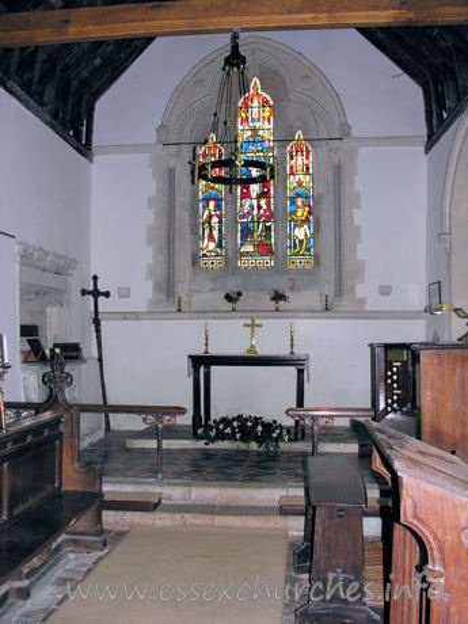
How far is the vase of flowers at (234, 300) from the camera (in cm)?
794.1
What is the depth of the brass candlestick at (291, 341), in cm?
749.2
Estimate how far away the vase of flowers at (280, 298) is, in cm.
779.7
